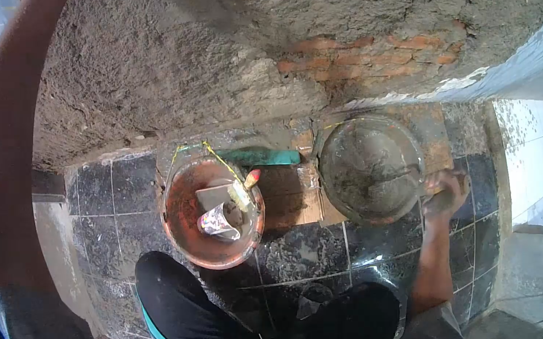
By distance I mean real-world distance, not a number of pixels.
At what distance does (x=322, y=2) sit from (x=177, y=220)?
62.1cm

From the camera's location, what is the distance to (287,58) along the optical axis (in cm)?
41.9

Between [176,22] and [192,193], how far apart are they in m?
0.512

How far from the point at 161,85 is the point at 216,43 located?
0.170m

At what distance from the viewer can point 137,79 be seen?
36.8 cm

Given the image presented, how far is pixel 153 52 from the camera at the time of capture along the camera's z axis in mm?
302

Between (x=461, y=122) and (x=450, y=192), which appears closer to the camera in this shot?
(x=450, y=192)

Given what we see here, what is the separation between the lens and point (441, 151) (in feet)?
2.279

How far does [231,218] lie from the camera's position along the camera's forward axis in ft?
2.254

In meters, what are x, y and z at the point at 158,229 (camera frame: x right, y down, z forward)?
(-0.435, 0.228, 0.763)

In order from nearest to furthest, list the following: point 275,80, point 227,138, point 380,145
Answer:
point 275,80
point 380,145
point 227,138

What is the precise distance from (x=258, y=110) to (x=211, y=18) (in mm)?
396

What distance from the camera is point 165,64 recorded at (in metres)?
0.345

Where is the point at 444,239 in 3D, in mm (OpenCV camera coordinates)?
(322, 142, 322)

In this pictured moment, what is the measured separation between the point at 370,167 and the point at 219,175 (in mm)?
446

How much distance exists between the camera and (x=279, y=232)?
721mm

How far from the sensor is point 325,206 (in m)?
0.709

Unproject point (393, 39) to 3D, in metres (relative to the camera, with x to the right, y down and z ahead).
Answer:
(0.245, -0.271, 0.360)

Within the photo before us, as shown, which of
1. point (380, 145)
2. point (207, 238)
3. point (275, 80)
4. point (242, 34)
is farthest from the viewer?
point (207, 238)

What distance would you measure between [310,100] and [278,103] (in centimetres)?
9.2

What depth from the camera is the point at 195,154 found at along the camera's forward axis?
30.41 inches

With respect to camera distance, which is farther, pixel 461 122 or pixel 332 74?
pixel 461 122

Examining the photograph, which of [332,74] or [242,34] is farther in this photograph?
[332,74]
